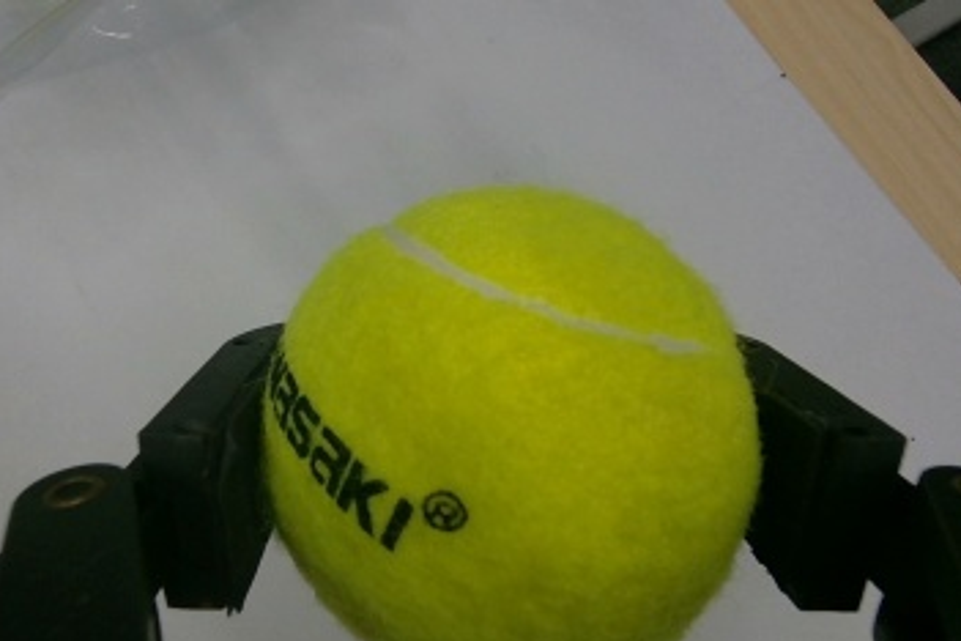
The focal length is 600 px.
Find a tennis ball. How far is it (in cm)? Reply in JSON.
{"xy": [510, 442], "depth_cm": 6.1}
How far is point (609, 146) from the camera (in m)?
0.246
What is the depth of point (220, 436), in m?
0.069
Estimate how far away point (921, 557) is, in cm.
6.3
